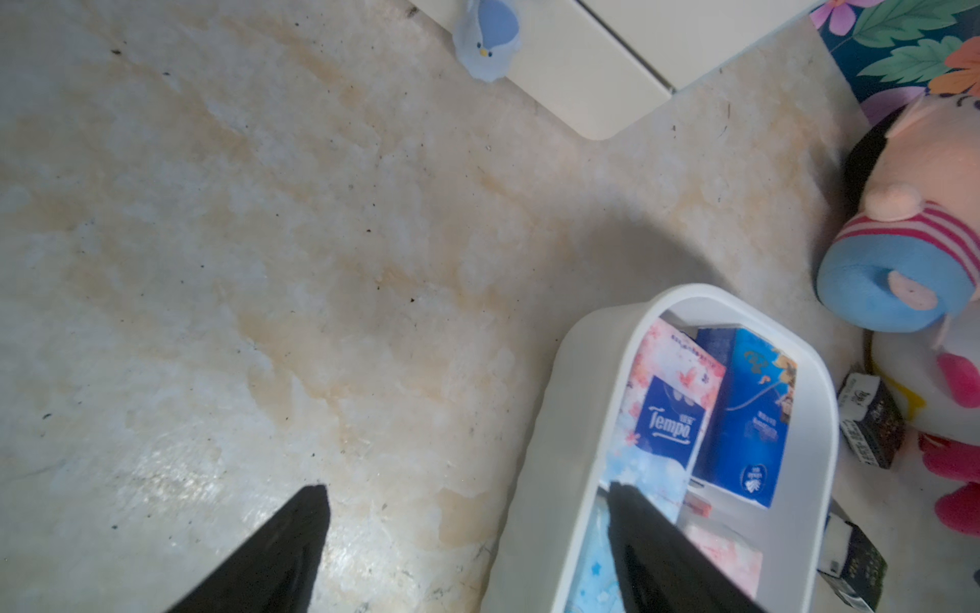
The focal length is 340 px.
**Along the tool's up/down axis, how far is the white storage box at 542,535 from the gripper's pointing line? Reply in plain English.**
Approximately 6.1 centimetres down.

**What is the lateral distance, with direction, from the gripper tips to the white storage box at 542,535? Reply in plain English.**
2.9 centimetres right, more or less.

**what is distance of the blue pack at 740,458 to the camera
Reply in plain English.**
It's roughly 16.3 centimetres from the lens.

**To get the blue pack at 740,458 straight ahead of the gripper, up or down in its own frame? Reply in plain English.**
It's down.

